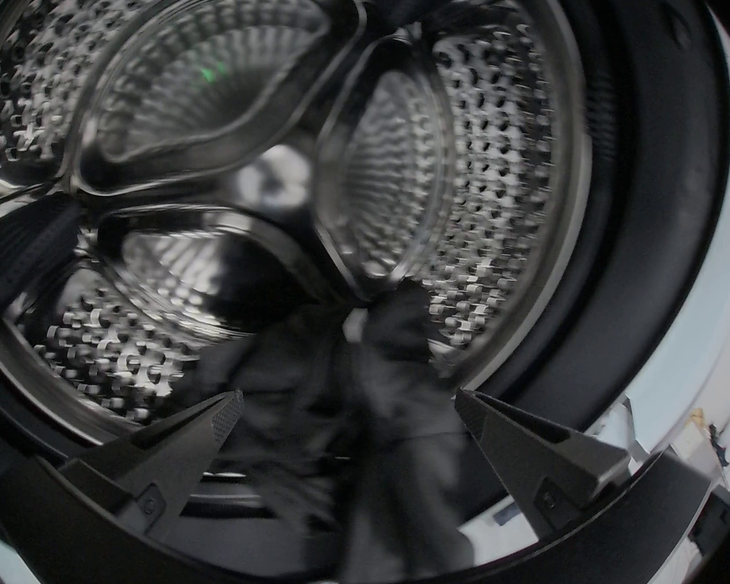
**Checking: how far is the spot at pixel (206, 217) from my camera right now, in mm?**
211 millimeters.

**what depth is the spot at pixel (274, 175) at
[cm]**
21.0 centimeters.

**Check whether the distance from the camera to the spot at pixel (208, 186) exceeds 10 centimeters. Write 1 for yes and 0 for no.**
1

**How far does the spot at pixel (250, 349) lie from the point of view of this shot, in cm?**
16.6 centimeters.

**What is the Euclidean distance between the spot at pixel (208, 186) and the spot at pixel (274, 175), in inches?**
2.9 inches.

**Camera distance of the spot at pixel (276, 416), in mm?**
148 millimeters.

